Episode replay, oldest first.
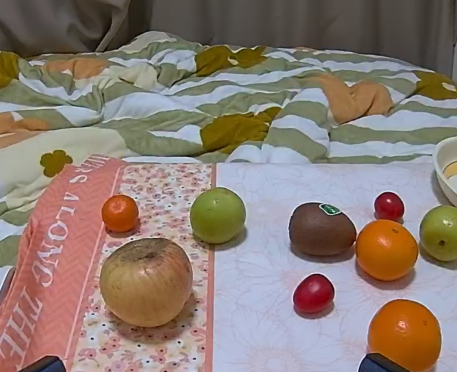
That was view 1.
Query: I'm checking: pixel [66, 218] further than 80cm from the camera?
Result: No.
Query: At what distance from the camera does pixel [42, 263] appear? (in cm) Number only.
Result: 39.9
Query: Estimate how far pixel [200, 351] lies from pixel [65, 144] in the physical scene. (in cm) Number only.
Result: 67.3
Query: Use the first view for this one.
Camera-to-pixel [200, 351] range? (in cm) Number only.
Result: 32.8
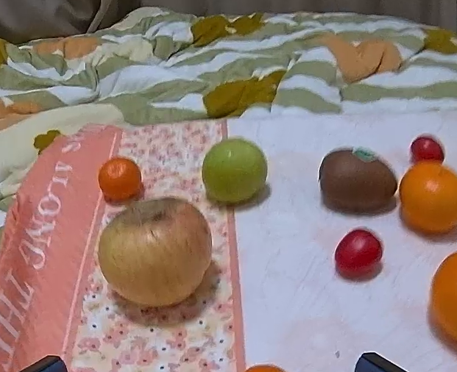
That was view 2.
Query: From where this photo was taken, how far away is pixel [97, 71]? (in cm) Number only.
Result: 102.0
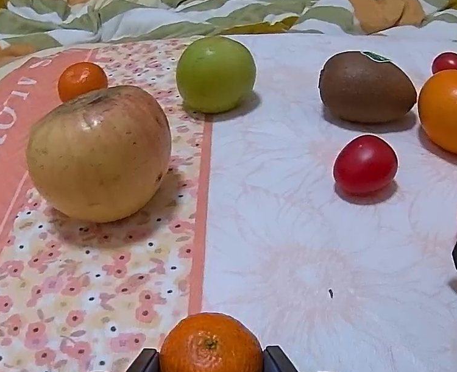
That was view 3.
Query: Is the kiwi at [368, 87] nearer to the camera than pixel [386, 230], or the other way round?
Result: pixel [386, 230]
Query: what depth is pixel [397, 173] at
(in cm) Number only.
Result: 24.4
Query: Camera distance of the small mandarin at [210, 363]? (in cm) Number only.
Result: 13.1
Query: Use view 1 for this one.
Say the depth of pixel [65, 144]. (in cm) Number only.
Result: 88.7
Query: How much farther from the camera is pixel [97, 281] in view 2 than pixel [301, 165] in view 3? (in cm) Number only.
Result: 5.6
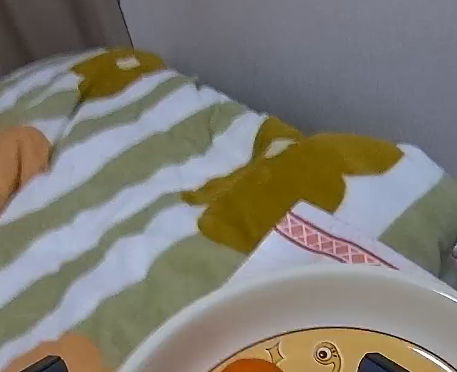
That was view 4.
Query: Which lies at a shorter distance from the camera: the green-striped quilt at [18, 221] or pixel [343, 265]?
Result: pixel [343, 265]
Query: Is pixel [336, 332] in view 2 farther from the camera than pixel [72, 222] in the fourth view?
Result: No.
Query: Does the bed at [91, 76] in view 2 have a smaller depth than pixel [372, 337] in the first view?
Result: No.
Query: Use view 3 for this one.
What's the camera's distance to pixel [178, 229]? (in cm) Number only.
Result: 22.0
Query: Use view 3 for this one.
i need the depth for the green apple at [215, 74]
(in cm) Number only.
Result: 27.9
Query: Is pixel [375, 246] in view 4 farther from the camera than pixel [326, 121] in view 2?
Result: No.
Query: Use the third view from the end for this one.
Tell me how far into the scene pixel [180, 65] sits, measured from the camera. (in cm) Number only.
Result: 107.8
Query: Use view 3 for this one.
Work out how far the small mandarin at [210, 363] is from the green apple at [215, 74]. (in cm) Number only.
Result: 19.2
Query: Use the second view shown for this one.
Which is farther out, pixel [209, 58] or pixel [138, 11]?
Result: pixel [138, 11]
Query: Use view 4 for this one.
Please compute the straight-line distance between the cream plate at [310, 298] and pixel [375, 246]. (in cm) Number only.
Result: 7.3
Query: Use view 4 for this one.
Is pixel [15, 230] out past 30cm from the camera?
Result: Yes.
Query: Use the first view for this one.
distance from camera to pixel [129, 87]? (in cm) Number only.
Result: 107.5
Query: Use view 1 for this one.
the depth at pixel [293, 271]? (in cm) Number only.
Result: 39.9
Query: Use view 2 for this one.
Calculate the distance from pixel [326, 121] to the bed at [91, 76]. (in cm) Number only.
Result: 71.2
